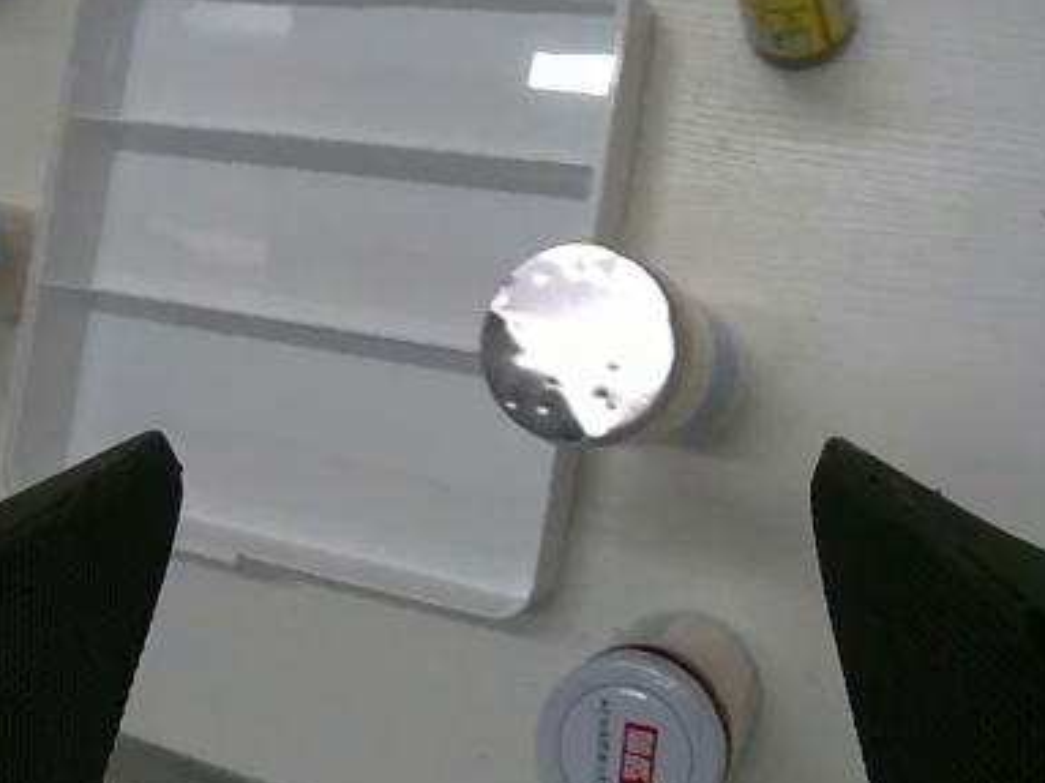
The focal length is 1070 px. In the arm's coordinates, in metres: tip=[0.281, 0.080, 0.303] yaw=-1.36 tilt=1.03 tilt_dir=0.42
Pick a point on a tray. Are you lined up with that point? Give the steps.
Tray: at (320, 241)
Spot straight below the gripper: (764, 453)
Gap right in the image ≈ -0.200 m
Gap up in the image ≈ 0.096 m
Image right, in the arm's axes = (cos(yaw), sin(yaw)) = (cos(-1.36), sin(-1.36)) = (0.209, -0.978)
Image up, in the arm's axes = (-sin(yaw), cos(yaw)) = (0.978, 0.209)
Move = gap right * image right + gap up * image up = -0.200 * (0.209, -0.978) + 0.096 * (0.978, 0.209) = (0.052, 0.216) m
Goal = tip + move = (0.281, 0.080) + (0.052, 0.216) = (0.333, 0.296) m
Distance to move = sqrt(0.052^2 + 0.216^2) = 0.222 m
Lined up (within 0.02 m)? 0.222 >= 0.02, so no
